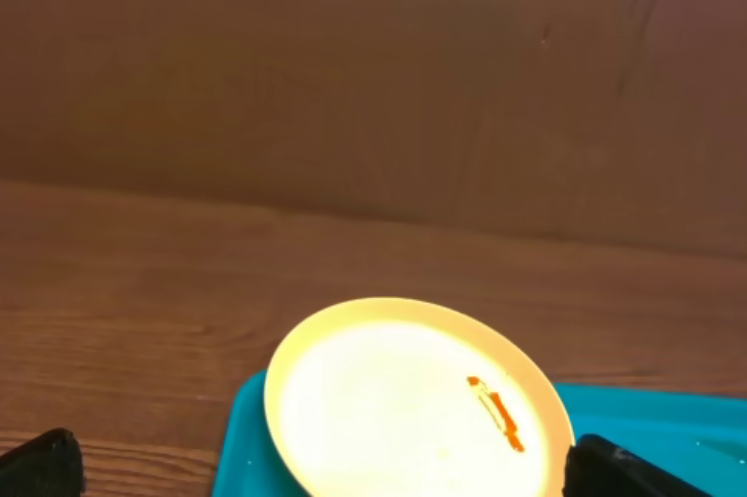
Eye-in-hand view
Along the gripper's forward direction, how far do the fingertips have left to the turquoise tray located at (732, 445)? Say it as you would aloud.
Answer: eighteen centimetres
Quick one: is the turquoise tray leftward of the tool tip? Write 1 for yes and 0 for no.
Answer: 0
